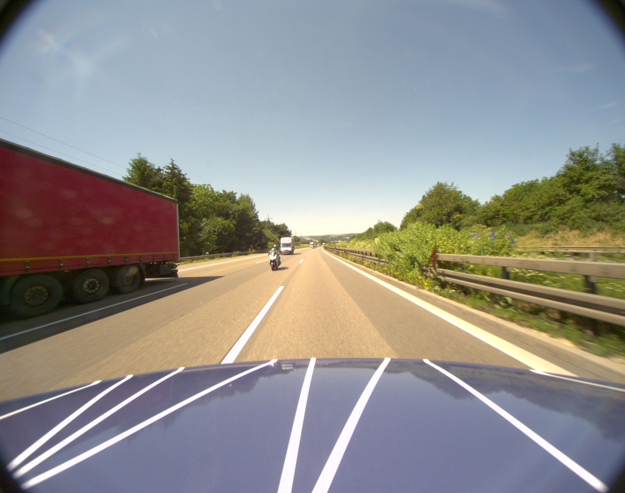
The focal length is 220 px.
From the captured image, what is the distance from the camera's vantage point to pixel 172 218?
33.9 feet

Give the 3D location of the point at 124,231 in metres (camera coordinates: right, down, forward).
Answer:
(-6.66, -0.61, 7.73)

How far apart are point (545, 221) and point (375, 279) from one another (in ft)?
110

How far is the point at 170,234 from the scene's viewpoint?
33.6 feet

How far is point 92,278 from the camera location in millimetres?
6609

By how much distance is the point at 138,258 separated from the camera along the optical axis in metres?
8.37

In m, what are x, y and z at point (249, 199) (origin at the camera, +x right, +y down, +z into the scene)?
(-20.49, -15.75, 70.24)

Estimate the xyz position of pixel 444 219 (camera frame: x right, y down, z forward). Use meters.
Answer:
(32.29, -7.30, 54.17)

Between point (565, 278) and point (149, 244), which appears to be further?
point (149, 244)

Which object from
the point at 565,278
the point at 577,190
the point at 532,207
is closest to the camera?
the point at 565,278

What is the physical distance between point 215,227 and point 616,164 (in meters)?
53.7

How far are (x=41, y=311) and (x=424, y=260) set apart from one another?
34.2 ft

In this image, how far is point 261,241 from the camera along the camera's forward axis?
227 ft

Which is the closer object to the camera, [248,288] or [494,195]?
[248,288]

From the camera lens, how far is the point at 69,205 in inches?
234

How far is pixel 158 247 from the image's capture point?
939 cm

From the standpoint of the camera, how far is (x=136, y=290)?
8.20 meters

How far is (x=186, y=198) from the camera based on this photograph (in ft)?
109

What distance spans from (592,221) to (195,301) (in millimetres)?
36052

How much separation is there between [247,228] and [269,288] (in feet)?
177

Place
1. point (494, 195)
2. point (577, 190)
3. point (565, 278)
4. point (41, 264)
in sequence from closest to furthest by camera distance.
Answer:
point (565, 278), point (41, 264), point (577, 190), point (494, 195)

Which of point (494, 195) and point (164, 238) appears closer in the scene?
point (164, 238)

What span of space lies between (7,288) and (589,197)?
136ft
